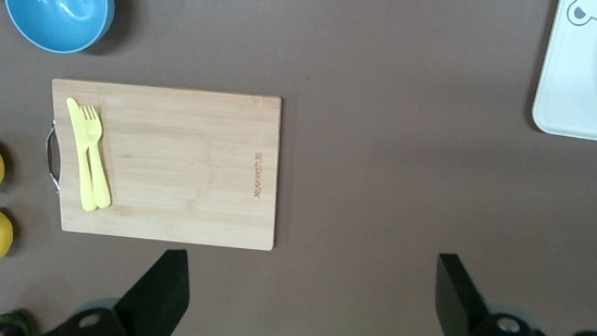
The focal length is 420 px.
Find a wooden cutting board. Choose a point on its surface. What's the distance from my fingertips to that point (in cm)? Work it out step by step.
Where the fingertips would meet: at (312, 277), depth ~ 16.4 cm
Wooden cutting board: at (189, 156), depth ~ 61.9 cm
Ahead = object depth - fingertip depth = 61.9 - 16.4 = 45.5 cm
Right of the fingertips ~ -21.0 cm
Down from the fingertips ~ -0.6 cm
Distance = sqrt(ahead**2 + right**2 + down**2) = sqrt(45.5**2 + (-21.0)**2 + (-0.6)**2) = 50.1 cm
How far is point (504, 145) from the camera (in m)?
0.618
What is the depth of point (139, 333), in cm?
11.5
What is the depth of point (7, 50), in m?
0.604
